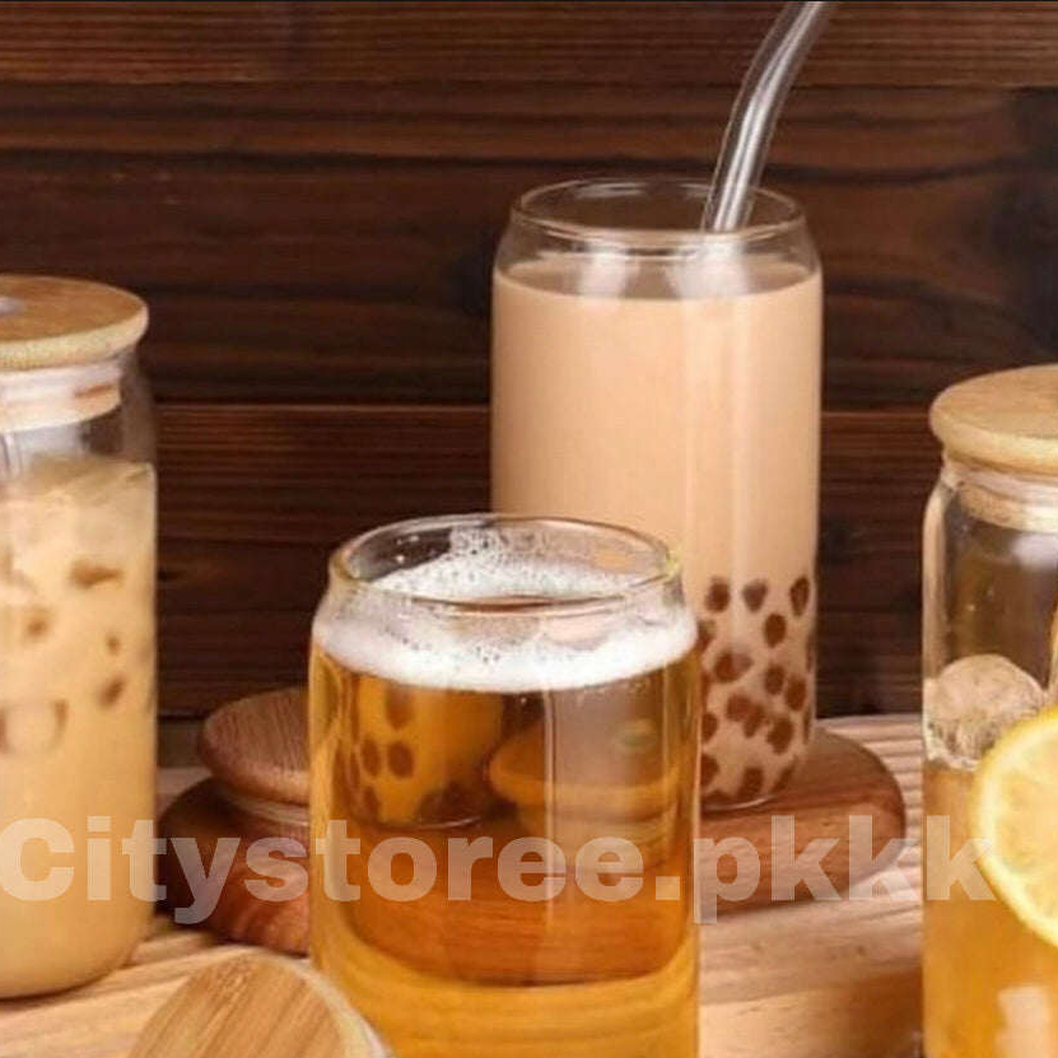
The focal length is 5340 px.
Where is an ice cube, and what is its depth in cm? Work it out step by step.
Location: (975, 707)
Edges: (926, 741), (1026, 672)
Apparent size = √((1026 − 926)² + (741 − 672)²) = 121 px
True size ≈ 2.4 cm
Distance from the camera = focal length × true size ÷ apparent size = 5340 × 2.4 ÷ 121 = 105.9 cm
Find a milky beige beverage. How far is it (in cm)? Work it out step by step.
Location: (676, 433)
Edges: (595, 187), (792, 772)
Apparent size = √((792 − 595)² + (772 − 187)²) = 617 px
True size ≈ 13.2 cm
Distance from the camera = focal length × true size ÷ apparent size = 5340 × 13.2 ÷ 617 = 114.2 cm
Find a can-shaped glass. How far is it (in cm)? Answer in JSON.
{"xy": [516, 882], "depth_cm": 100.4}
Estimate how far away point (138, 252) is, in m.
1.237
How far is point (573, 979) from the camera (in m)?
1.014
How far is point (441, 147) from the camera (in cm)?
123.0
